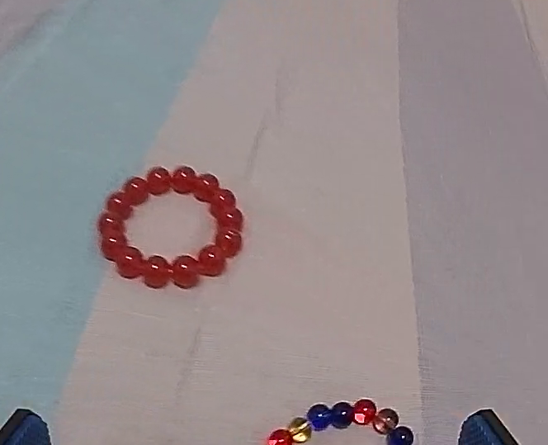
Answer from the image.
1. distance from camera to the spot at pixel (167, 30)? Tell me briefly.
The spot at pixel (167, 30) is at a depth of 37.5 centimetres.
